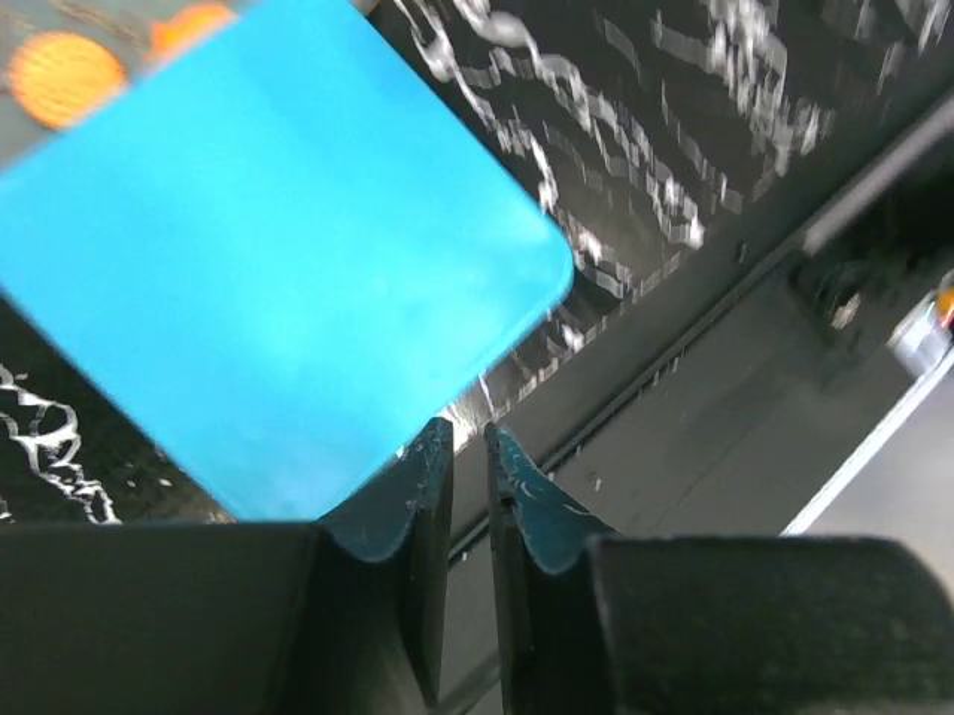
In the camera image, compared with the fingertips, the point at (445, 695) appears lower.
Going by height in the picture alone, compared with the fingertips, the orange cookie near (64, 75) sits higher.
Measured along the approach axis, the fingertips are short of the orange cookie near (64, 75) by 0.202 metres.
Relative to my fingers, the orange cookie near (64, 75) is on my left.
